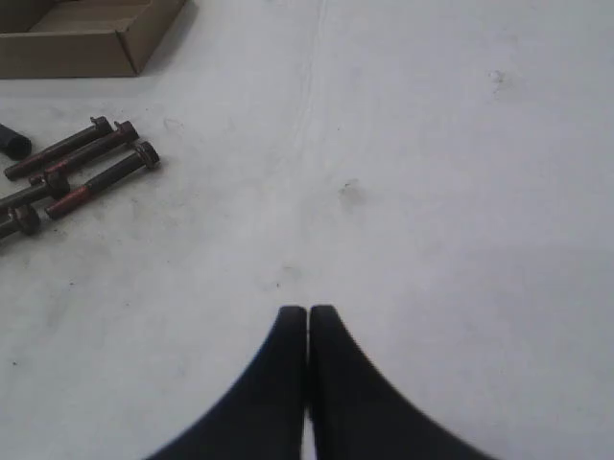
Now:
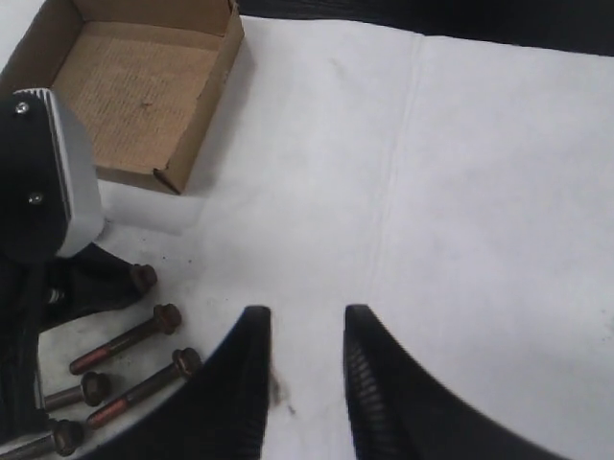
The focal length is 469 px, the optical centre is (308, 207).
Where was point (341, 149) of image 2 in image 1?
[273, 37]
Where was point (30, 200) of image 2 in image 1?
moved
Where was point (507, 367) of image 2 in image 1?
[425, 124]
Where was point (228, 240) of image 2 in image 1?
[182, 93]
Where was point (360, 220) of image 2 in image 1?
[294, 69]
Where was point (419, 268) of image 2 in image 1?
[346, 86]
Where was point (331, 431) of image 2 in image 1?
[284, 184]
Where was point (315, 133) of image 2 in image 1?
[252, 32]
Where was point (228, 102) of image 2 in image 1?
[179, 25]
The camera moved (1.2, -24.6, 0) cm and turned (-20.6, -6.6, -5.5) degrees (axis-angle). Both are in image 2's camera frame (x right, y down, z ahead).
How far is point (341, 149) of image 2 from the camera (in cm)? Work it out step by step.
In image 1: (273, 37)
Lens distortion: small
Corrected for the turn = (273, 37) rotated by (20.6, 6.6, 5.5) degrees = (356, -194)
Shift in y = -194 − 149 = -343 px
Pixels from centre = -194 − 207 = -401 px
Depth = (focal length × move down − pixels from centre × move ahead) / shift = (469 × (-24.6) − (-401) × 0) / (-343) = (-11537.4 − 0) / (-343) = -11537.4 / (-343) = 33.6 cm
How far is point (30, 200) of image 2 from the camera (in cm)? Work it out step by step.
In image 1: it moved, so can't triangulate
Depth by eye ≈ 17.4 cm
